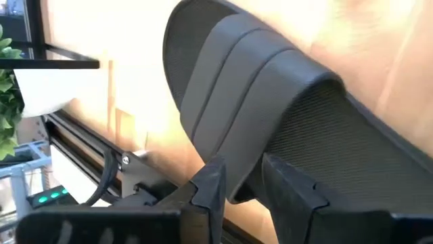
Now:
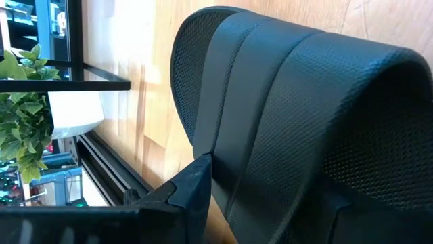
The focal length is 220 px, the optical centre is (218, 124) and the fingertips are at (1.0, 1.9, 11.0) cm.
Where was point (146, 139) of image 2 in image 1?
[117, 112]
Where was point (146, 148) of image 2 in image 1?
[118, 119]
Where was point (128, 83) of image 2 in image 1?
[97, 62]
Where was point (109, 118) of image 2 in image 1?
[79, 97]
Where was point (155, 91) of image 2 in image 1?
[124, 69]
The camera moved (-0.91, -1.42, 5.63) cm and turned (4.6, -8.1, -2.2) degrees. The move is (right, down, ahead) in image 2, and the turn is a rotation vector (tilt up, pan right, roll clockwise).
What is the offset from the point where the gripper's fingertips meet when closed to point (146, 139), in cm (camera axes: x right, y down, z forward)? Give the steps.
Match in image 1: (117, 112)
Lens distortion: small, but the shift is too small to rely on once the turn is undone
Estimated depth ≈ 24.7 cm
Right of the camera = (x − centre x) × depth ÷ focal length = (146 − 218) × 24.7 ÷ 220 = -8.1 cm
Down from the camera = (y − centre y) × depth ÷ focal length = (139 − 124) × 24.7 ÷ 220 = 1.7 cm
From the fingertips = (right, down, depth) − fingertips = (-8.1, 1.7, 24.7) − (1.0, 1.9, 11.0) = (-9.1, -0.2, 13.7) cm
If I closed now, would that point be between the fingertips? no
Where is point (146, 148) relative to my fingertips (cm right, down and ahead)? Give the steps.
Match in image 1: (118, 119)
Lens distortion: small
Without the rotation = (118, 119) rotated by (-4.6, 8.1, 2.2) degrees = (153, 133)
Shift in y = 133 − 148 = -15 px
Pixels from centre = 133 − 124 = 9 px
Depth = (focal length × move down − pixels from centre × move ahead) ÷ shift = (220 × (-1.42) − 9 × 5.63) ÷ (-15) = (-312.4 − 50.67) ÷ (-15) = -363.07 ÷ (-15) = 24.2 cm
Right of the camera = (x − centre x) × depth ÷ focal length = (146 − 218) × 24.2 ÷ 220 = -7.9 cm
Down from the camera = (y − centre y) × depth ÷ focal length = (148 − 124) × 24.2 ÷ 220 = 2.6 cm
From the fingertips = (right, down, depth) − fingertips = (-7.9, 2.6, 24.2) − (1.0, 1.9, 11.0) = (-8.9, 0.7, 13.2) cm
If I closed now, would that point be between the fingertips? no
